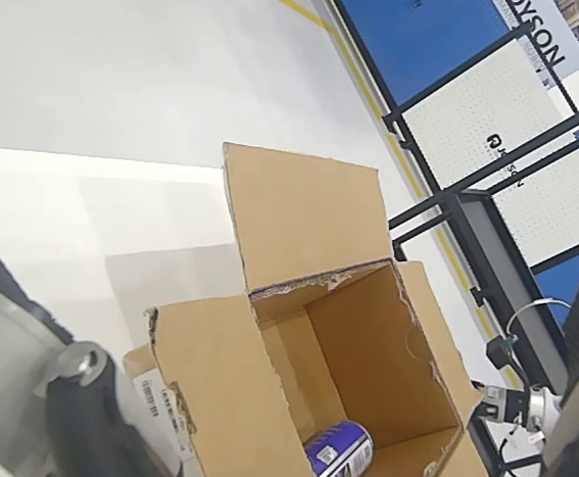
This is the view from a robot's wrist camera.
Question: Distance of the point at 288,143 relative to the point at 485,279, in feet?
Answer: 4.6

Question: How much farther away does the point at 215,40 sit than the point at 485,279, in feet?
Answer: 3.8

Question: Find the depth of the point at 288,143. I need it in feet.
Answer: 7.5

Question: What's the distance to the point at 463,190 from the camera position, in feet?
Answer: 3.6

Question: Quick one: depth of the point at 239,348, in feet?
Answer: 1.1

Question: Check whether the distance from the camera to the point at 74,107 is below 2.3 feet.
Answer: No.

